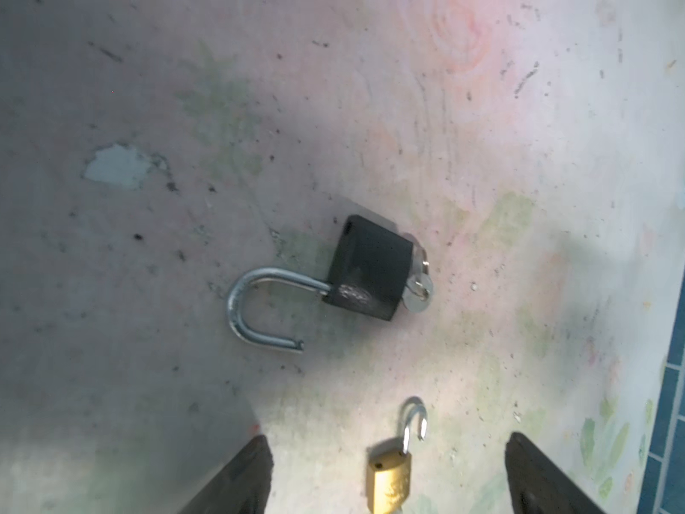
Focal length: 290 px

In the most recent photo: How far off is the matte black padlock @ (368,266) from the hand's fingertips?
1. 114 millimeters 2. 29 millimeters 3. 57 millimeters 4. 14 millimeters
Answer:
3
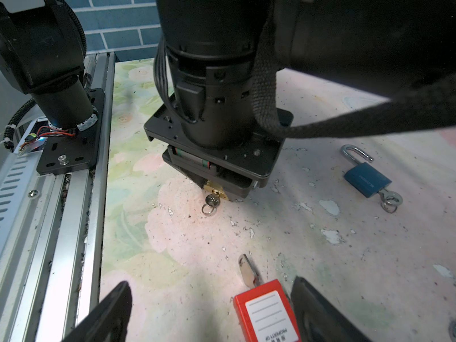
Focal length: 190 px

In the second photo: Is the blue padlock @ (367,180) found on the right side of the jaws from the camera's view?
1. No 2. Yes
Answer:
2
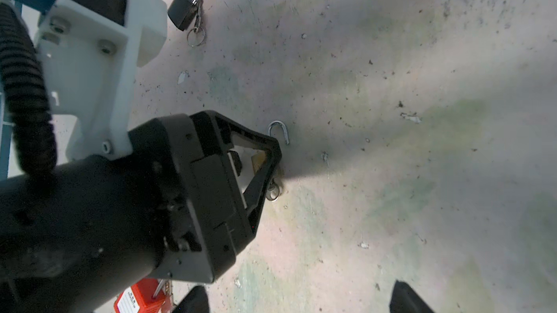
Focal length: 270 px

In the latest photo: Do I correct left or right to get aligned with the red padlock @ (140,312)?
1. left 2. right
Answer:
1
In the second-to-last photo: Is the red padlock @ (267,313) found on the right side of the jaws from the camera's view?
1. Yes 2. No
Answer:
1
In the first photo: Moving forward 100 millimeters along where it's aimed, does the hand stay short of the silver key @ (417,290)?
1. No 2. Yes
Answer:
1
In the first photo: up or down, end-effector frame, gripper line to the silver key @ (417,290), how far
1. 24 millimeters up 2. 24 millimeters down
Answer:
1
